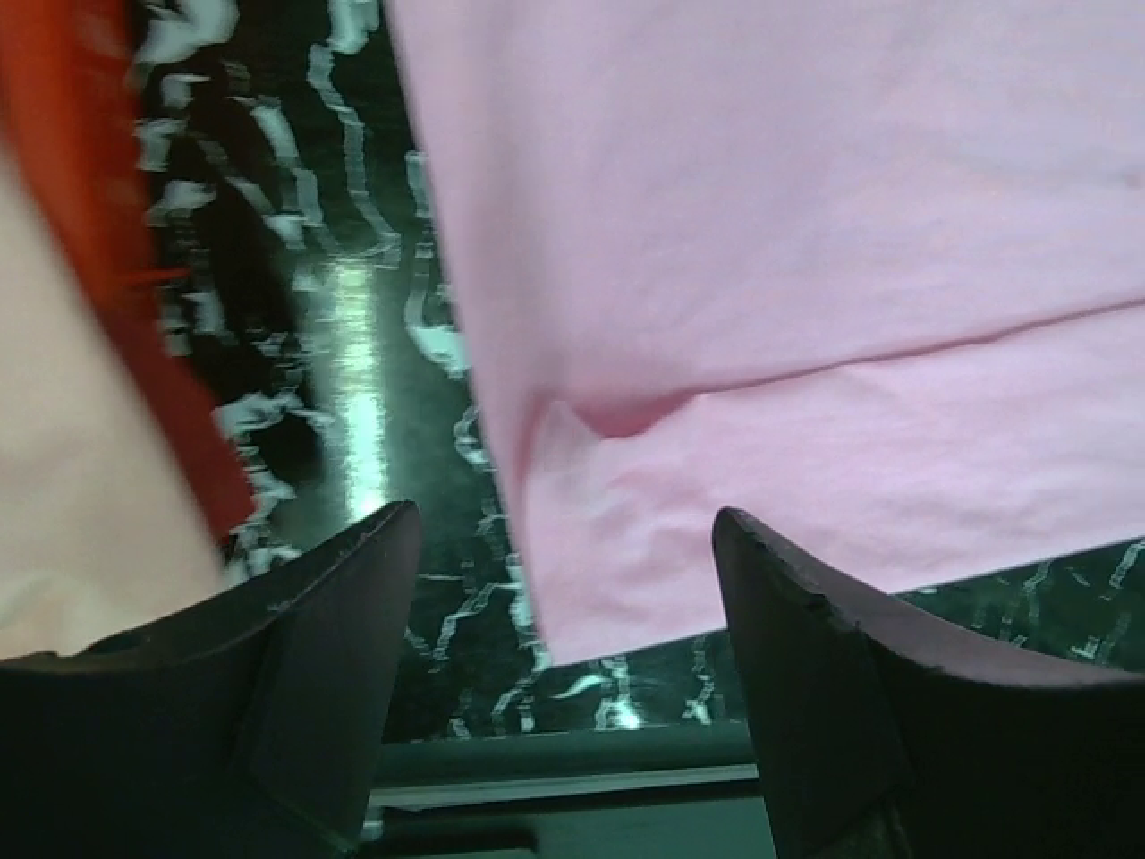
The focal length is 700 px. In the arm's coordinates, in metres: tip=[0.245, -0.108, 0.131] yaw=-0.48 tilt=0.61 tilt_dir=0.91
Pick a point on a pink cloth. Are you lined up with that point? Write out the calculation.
Pink cloth: pixel (797, 263)
Where the gripper would land if it went straight down: (529, 403)
Offset right in the image: about 0.101 m
Offset up in the image: about 0.054 m
Image right, in the arm's axes = (cos(yaw), sin(yaw)) = (cos(-0.48), sin(-0.48)) = (0.887, -0.462)
Image up, in the arm's axes = (-sin(yaw), cos(yaw)) = (0.462, 0.887)
Move = offset right * image right + offset up * image up = 0.101 * (0.887, -0.462) + 0.054 * (0.462, 0.887) = (0.115, 0.001) m
Goal = tip + move = (0.245, -0.108) + (0.115, 0.001) = (0.360, -0.107) m
Length of the move = sqrt(0.115^2 + 0.001^2) = 0.115 m
Lined up (within 0.02 m)? 0.115 >= 0.02, so no
